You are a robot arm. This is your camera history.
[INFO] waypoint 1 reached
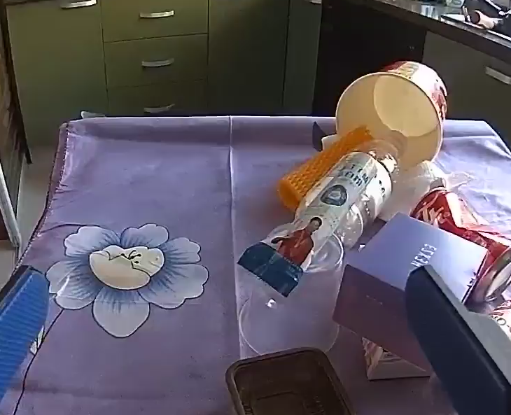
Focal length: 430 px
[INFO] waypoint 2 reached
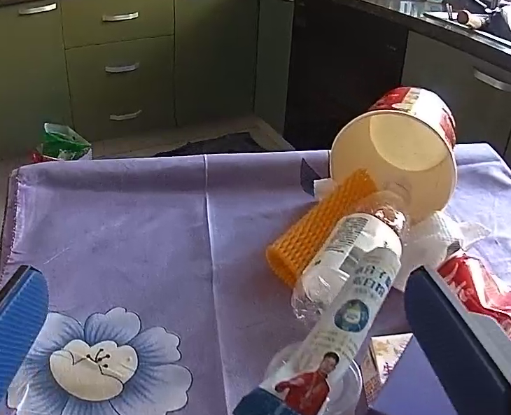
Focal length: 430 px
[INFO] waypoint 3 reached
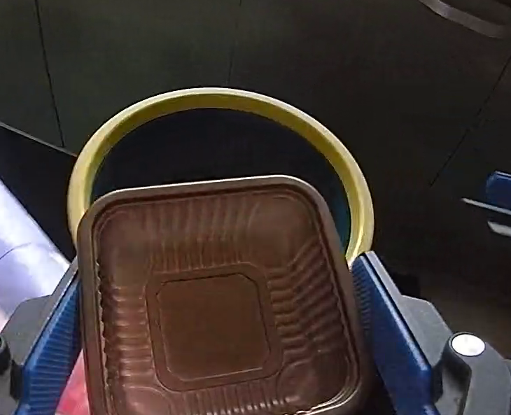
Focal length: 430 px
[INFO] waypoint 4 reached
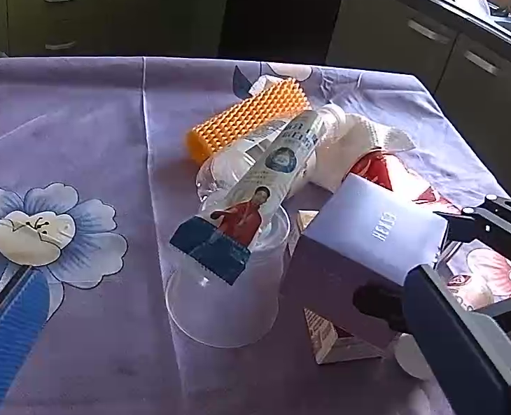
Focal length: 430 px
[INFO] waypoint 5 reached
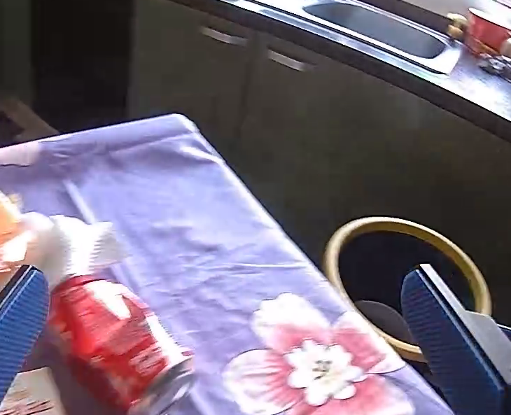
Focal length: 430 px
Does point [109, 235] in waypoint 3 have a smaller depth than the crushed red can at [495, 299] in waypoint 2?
Yes.
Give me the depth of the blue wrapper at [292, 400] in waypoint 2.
Approx. 19.7 centimetres.
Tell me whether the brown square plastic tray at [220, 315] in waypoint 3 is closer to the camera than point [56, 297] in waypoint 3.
No.
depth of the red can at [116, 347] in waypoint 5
Approx. 26.1 centimetres.
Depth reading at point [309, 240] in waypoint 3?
Approx. 11.8 centimetres.
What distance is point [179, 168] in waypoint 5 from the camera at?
Approx. 51.4 centimetres.
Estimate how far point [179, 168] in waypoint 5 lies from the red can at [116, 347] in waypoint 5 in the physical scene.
Approx. 28.9 centimetres.
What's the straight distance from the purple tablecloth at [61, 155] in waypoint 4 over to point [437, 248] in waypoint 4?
Approx. 32.9 centimetres.
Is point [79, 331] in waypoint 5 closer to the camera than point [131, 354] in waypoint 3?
No.
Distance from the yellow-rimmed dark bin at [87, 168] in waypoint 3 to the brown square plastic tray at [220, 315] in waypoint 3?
Approx. 23.6 centimetres.
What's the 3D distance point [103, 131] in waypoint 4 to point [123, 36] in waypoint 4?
Approx. 160.3 centimetres.
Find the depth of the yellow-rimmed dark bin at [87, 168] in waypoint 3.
Approx. 31.5 centimetres.
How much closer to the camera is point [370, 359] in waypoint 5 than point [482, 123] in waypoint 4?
59.7 centimetres.
